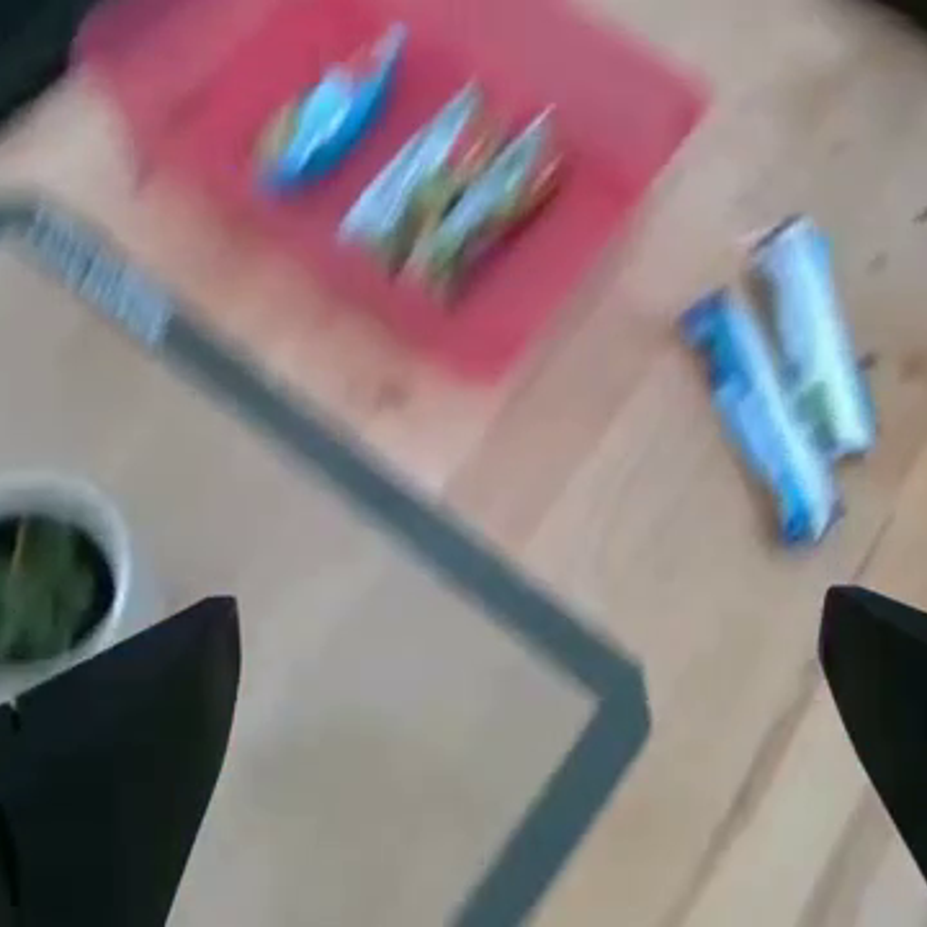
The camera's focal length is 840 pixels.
1. Gust hitting the white pot near (x=19, y=588) on its centre-facing side: would it move right or left in the photo? Return JSON.
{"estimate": "left"}
2. Scanning sideways across the image, starting from which edge, right or left, would the pink tray near (x=639, y=104) turn up sooner? Return JSON.
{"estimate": "right"}
3. Drag the white pot near (x=19, y=588) horizontally toward the nearest side edge of the frame. Which of its sides is at the front, right or left? Return JSON.
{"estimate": "left"}
